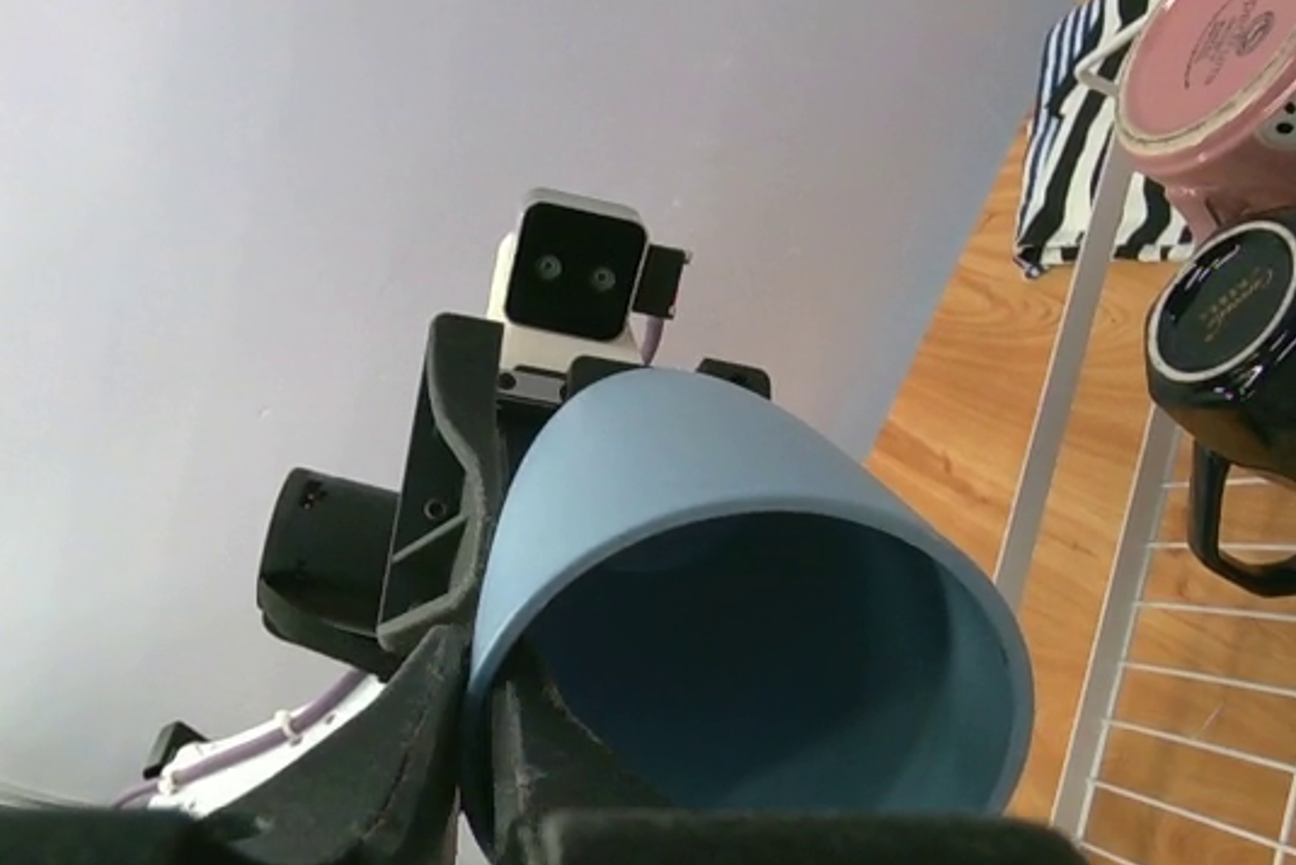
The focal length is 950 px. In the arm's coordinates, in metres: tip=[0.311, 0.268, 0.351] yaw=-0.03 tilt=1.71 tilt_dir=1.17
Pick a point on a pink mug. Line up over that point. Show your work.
Pink mug: pixel (1210, 117)
Going straight down, the gripper lands at: (796, 757)
Gap right in the picture ≈ 0.144 m
Gap up in the picture ≈ 0.185 m
Picture right, in the arm's axes = (cos(yaw), sin(yaw)) = (cos(-0.03), sin(-0.03)) = (1.000, -0.030)
Picture up, in the arm's axes = (-sin(yaw), cos(yaw)) = (0.030, 1.000)
Move = gap right × picture right + gap up × picture up = 0.144 × (1.000, -0.030) + 0.185 × (0.030, 1.000) = (0.150, 0.181) m
Target = tip + move = (0.311, 0.268) + (0.150, 0.181) = (0.461, 0.449) m
Length of the move = √(0.150² + 0.181²) = 0.235 m
Lined up before moving (within 0.02 m)? 0.235 ≥ 0.02, so no
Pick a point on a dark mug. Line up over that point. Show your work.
Dark mug: pixel (1224, 328)
Going straight down, the gripper lands at: (796, 757)
Gap right in the picture ≈ 0.091 m
Gap up in the picture ≈ 0.133 m
Picture right, in the arm's axes = (cos(yaw), sin(yaw)) = (cos(-0.03), sin(-0.03)) = (1.000, -0.030)
Picture up, in the arm's axes = (-sin(yaw), cos(yaw)) = (0.030, 1.000)
Move = gap right × picture right + gap up × picture up = 0.091 × (1.000, -0.030) + 0.133 × (0.030, 1.000) = (0.095, 0.130) m
Target = tip + move = (0.311, 0.268) + (0.095, 0.130) = (0.406, 0.398) m
Length of the move = √(0.095² + 0.130²) = 0.161 m
Lined up before moving (within 0.02 m)? 0.161 ≥ 0.02, so no
